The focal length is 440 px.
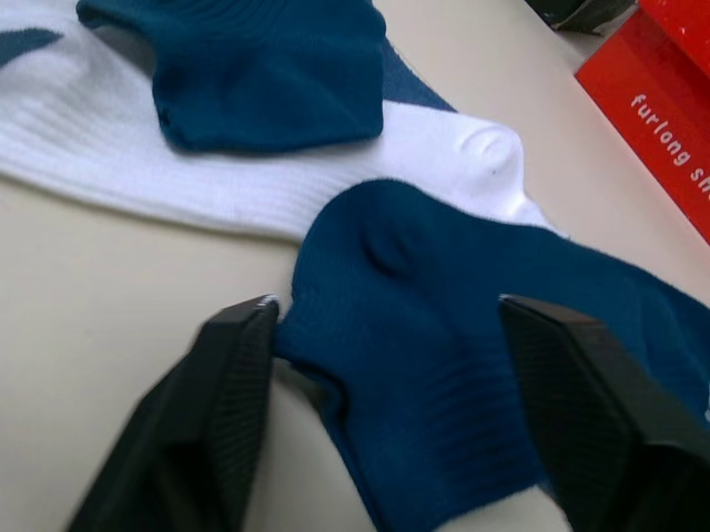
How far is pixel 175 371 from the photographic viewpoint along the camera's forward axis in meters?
0.07

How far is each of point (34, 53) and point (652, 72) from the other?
0.36 metres

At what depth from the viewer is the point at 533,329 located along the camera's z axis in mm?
85

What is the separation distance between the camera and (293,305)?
0.11 metres

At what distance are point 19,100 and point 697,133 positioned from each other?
1.203 ft

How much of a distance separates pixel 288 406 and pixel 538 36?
38.9 cm

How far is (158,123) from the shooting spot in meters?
0.12

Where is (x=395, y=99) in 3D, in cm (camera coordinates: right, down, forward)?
(1.7, -7.0, 18.5)

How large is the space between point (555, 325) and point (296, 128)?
0.09m

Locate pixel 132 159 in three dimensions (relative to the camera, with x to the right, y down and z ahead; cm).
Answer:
(-5.9, -2.8, 11.4)

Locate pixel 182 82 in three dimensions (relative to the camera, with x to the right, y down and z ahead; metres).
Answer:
(-0.051, -0.053, 0.127)

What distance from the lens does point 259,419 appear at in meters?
0.09

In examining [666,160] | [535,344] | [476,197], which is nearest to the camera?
[535,344]

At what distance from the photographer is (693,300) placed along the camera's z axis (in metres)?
0.19

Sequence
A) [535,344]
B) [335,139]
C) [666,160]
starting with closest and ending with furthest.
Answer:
1. [535,344]
2. [335,139]
3. [666,160]

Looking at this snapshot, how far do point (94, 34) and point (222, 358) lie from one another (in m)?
0.11

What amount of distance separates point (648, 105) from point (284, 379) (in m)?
0.34

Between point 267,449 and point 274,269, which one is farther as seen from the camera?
point 274,269

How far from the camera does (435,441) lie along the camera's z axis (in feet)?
0.35

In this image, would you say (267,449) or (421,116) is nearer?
(267,449)

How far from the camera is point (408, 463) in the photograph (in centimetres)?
10.0

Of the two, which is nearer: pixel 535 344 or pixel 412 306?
pixel 535 344

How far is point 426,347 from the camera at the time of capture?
114 mm
